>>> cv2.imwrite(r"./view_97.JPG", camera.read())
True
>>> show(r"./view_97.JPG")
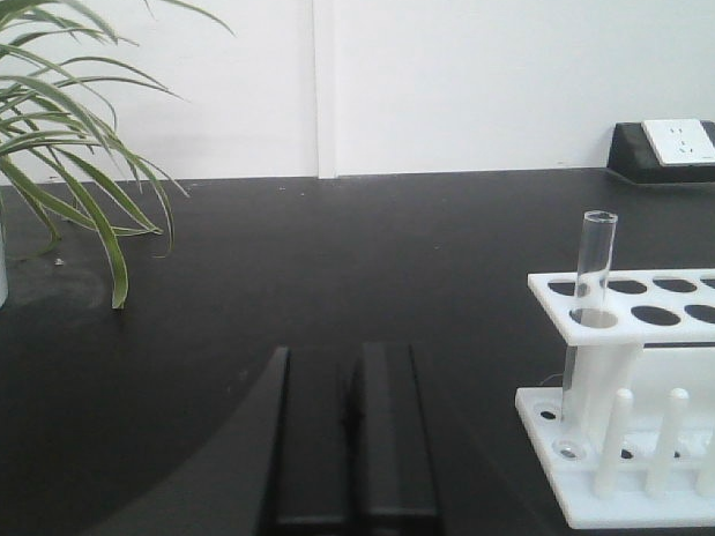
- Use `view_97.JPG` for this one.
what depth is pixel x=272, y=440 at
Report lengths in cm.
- That's 8.3 cm.
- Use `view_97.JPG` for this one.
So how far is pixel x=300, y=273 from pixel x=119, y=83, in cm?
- Roughly 42.5 cm in a straight line.
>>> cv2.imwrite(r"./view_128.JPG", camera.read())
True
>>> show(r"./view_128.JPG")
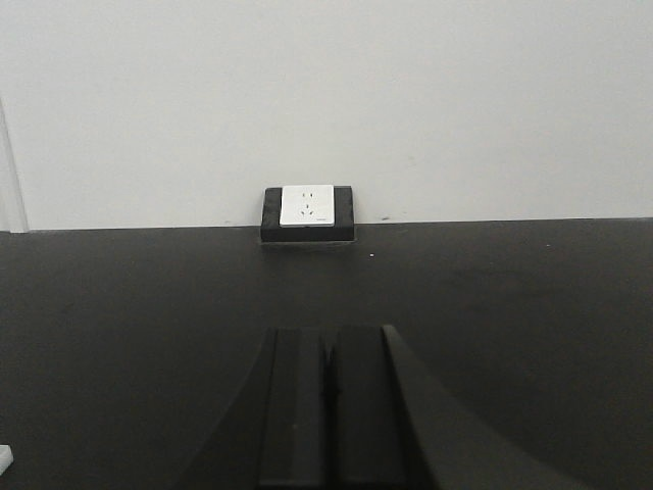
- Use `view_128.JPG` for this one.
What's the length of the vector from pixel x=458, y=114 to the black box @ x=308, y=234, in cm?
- Close to 30.7 cm.
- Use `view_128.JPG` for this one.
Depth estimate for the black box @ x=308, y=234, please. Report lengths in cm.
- It's about 78.4 cm away.
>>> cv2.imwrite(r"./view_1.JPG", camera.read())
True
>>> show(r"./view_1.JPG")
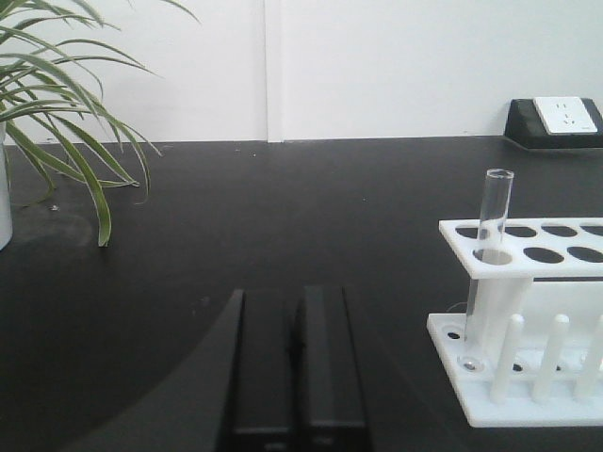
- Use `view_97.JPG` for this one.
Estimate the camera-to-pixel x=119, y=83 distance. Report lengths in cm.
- That's 76.8 cm.
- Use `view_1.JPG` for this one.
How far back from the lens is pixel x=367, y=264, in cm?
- Looks like 46.8 cm.
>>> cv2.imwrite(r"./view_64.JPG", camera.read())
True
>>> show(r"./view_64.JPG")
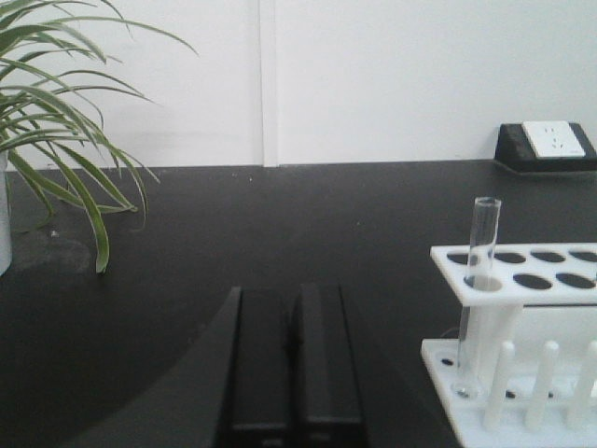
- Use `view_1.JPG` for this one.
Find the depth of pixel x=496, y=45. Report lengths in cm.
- 81.6 cm from the camera.
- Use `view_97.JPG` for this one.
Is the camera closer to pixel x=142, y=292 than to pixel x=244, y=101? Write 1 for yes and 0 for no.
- 1
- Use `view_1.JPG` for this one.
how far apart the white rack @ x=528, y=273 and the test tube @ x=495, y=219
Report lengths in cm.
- Around 3.7 cm, point to point.
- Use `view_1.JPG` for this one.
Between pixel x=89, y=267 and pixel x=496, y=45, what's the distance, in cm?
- Straight line: 73.9 cm.
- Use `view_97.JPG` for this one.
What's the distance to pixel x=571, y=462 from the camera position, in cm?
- Pixel x=571, y=462 sits about 33.2 cm away.
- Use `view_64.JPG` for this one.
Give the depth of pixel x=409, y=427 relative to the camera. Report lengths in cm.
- The depth is 6.9 cm.
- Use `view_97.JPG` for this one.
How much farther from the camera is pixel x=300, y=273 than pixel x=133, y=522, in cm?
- 49.5 cm behind.
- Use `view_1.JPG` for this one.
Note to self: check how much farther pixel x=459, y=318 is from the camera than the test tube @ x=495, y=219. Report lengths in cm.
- My estimate is 8.9 cm.
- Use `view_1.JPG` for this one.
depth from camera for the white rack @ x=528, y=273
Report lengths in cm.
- 28.6 cm, roughly.
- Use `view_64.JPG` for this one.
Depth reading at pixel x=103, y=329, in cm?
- That's 40.6 cm.
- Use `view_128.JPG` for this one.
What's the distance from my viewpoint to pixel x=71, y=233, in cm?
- That's 85.9 cm.
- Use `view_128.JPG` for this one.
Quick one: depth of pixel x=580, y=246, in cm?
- About 73.3 cm from the camera.
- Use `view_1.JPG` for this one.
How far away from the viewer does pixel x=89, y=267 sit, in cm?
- Roughly 45.9 cm.
